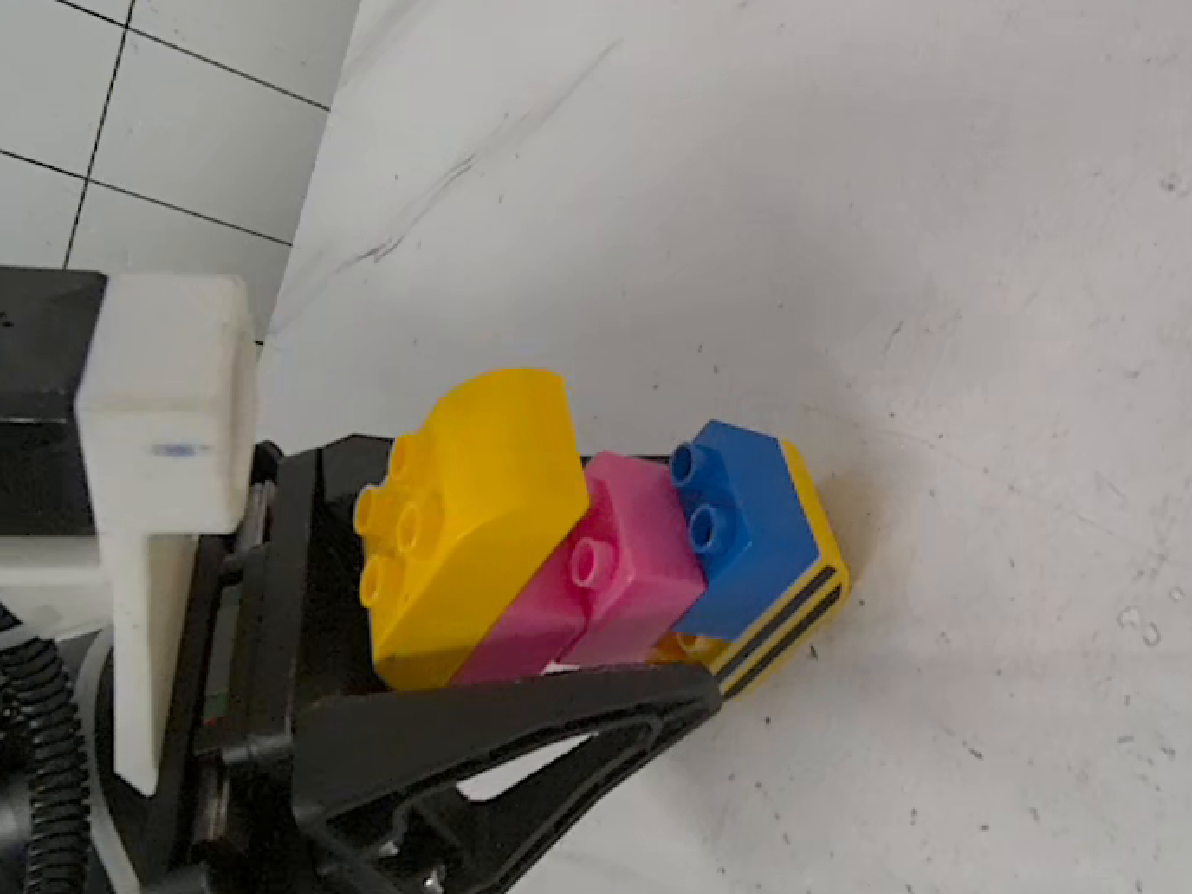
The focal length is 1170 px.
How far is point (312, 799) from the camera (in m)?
0.203
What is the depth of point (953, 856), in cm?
22.9
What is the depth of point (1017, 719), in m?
0.223
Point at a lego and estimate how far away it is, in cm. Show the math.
Pixel: (479, 499)
Edge pixels: (371, 625), (563, 388)
Apparent size = sqrt((563 - 371)**2 + (625 - 388)**2) = 305 px
Physical size ~ 5.7 cm
Distance = focal length * physical size / apparent size = 1170 * 5.7 / 305 = 21.9 cm
